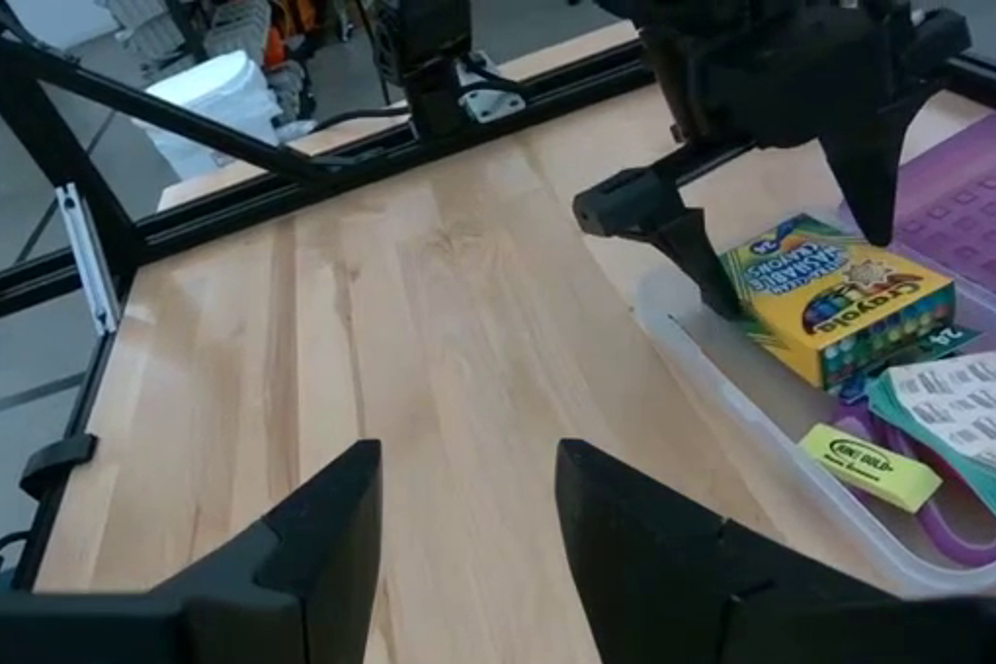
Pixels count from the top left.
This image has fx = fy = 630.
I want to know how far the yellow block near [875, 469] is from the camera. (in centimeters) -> 26.6 centimetres
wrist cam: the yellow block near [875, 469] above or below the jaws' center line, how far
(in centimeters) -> 8.3 centimetres down
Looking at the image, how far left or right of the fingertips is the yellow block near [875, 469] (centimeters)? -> 18.8 centimetres right
